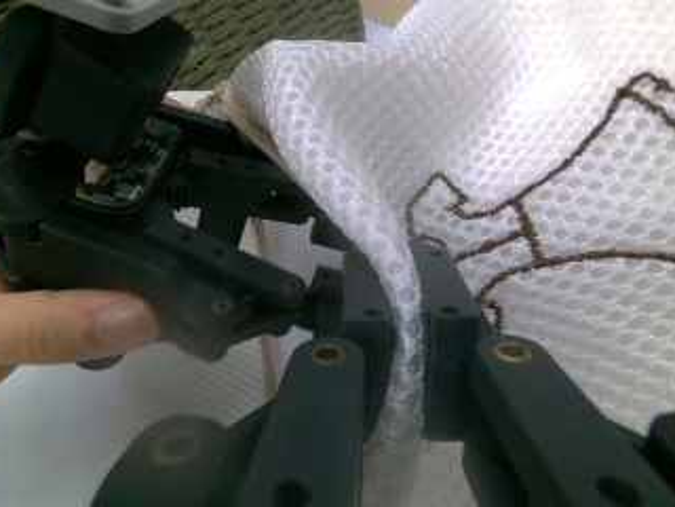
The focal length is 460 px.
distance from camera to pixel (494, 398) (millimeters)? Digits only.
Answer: 64
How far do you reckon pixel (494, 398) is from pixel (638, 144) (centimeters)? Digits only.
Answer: 12.0
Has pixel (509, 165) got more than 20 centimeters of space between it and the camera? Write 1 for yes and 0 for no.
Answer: 0
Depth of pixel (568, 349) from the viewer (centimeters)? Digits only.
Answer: 14.3
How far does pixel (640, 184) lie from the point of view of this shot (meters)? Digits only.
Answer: 0.139
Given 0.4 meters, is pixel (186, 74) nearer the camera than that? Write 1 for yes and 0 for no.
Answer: 1
